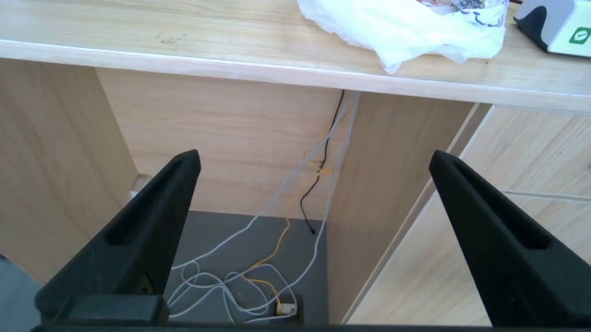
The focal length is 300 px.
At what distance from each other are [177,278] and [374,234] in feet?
2.634

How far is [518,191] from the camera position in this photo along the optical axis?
0.399 meters

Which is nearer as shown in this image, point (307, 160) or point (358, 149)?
point (358, 149)

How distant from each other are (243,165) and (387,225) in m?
0.636

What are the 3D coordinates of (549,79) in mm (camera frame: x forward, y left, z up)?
(320, -263, 94)

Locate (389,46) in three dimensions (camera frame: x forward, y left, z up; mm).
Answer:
(270, -82, 108)

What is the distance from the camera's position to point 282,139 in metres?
1.002

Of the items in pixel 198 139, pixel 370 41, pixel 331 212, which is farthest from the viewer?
pixel 331 212

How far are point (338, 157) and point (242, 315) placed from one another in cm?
63.1

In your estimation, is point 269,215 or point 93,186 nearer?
point 93,186

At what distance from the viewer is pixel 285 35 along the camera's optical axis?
0.344 meters

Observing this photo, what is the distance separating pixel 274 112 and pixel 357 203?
1.189 feet

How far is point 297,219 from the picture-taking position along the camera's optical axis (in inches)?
51.10

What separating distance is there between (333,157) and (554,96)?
743 millimetres

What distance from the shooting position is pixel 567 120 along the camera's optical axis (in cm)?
31.7

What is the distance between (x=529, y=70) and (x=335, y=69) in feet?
0.724

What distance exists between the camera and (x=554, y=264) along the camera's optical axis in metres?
0.078

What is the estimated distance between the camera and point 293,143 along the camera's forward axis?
3.312 feet

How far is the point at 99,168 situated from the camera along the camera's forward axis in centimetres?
90.5

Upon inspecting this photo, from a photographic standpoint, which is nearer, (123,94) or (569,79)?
(569,79)

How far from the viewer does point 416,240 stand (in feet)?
1.637

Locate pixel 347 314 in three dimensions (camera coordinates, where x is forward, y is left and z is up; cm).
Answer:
(82.4, -13.9, -38.4)

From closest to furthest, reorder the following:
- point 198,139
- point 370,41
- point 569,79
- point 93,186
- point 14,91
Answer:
point 370,41
point 569,79
point 14,91
point 93,186
point 198,139
